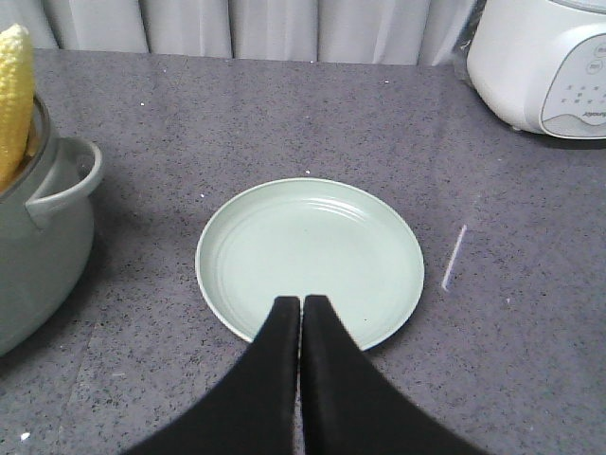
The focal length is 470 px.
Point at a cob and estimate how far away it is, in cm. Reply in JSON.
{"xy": [15, 43], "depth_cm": 26.9}
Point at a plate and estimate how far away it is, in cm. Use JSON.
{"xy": [301, 237], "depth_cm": 44.8}
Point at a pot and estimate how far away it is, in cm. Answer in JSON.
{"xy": [44, 206], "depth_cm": 30.9}
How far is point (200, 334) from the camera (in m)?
0.381
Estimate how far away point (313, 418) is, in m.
0.081
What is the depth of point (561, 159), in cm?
57.0
